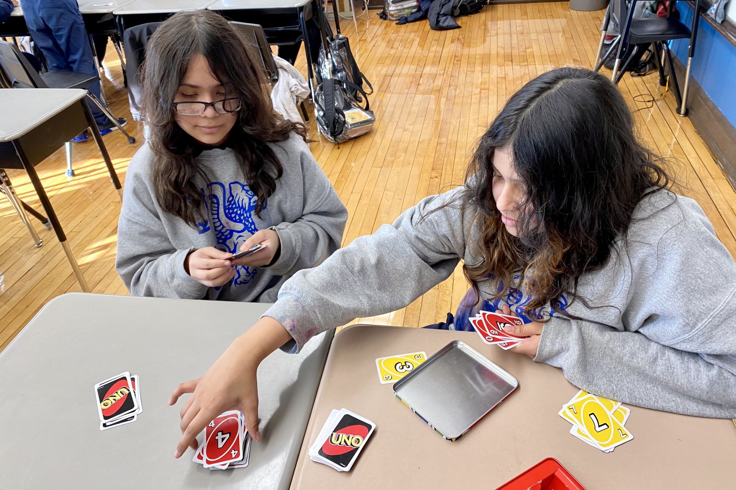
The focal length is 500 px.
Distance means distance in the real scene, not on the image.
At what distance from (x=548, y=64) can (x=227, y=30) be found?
379 cm

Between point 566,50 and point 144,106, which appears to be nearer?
point 144,106

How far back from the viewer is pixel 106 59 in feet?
17.4

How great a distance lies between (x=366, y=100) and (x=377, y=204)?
3.68 ft

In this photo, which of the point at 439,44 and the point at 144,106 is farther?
the point at 439,44

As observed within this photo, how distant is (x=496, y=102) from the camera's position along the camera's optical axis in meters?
3.74

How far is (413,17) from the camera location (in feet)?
18.6

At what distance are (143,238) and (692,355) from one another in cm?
118

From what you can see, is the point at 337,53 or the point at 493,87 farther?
the point at 493,87

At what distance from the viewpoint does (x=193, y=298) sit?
1213 millimetres

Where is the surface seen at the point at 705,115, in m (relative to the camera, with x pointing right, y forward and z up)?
(2.07, 3.07, 0.79)

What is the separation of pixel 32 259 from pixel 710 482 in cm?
288

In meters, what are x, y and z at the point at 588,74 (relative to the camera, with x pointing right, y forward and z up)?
(0.33, 0.76, 0.26)

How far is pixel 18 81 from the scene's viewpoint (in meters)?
2.88

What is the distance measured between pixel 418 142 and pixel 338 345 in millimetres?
2564

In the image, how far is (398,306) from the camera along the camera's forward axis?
96cm

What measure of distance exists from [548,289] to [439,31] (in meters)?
5.11

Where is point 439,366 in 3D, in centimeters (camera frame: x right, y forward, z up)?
(12, 85, -21)

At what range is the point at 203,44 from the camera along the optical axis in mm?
1091

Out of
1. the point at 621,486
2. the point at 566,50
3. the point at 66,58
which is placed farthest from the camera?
the point at 566,50

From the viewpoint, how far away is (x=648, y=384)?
774 millimetres

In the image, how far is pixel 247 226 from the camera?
4.31 ft

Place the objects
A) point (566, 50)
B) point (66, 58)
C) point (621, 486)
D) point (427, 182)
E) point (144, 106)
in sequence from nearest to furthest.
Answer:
point (621, 486), point (144, 106), point (427, 182), point (66, 58), point (566, 50)
